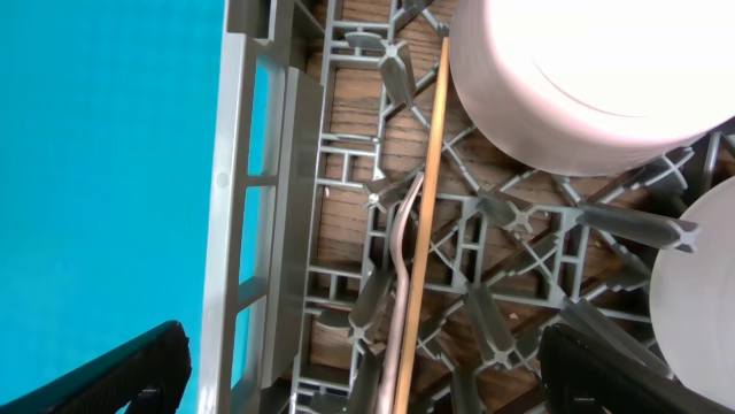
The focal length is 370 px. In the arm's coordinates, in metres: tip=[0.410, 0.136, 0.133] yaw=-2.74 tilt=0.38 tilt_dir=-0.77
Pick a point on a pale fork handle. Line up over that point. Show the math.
Pale fork handle: pixel (399, 305)
Where the gripper would land: (394, 257)
Offset right in the picture: about 0.004 m
Offset up in the picture: about -0.022 m
Picture right, in the arm's axes = (cos(yaw), sin(yaw)) = (cos(-2.74), sin(-2.74)) = (-0.920, -0.391)
Picture up, in the arm's axes = (-sin(yaw), cos(yaw)) = (0.391, -0.920)
Move = offset right * picture right + offset up * picture up = 0.004 * (-0.920, -0.391) + (-0.022) * (0.391, -0.920) = (-0.012, 0.019) m
Target = tip + move = (0.410, 0.136) + (-0.012, 0.019) = (0.398, 0.155) m
Length of the move = sqrt((-0.012)^2 + 0.019^2) = 0.022 m
Already lined up (within 0.02 m)? 0.022 >= 0.02, so no
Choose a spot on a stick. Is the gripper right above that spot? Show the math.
Stick: pixel (427, 207)
Where the gripper would land: (394, 257)
Offset right in the picture: about 0.017 m
Offset up in the picture: about 0.027 m
Picture right, in the arm's axes = (cos(yaw), sin(yaw)) = (cos(-2.74), sin(-2.74)) = (-0.920, -0.391)
Picture up, in the arm's axes = (-sin(yaw), cos(yaw)) = (0.391, -0.920)
Move = offset right * picture right + offset up * picture up = 0.017 * (-0.920, -0.391) + 0.027 * (0.391, -0.920) = (-0.005, -0.031) m
Target = tip + move = (0.410, 0.136) + (-0.005, -0.031) = (0.405, 0.105) m
Length of the move = sqrt((-0.005)^2 + (-0.031)^2) = 0.031 m
Lined up (within 0.02 m)? 0.031 >= 0.02, so no
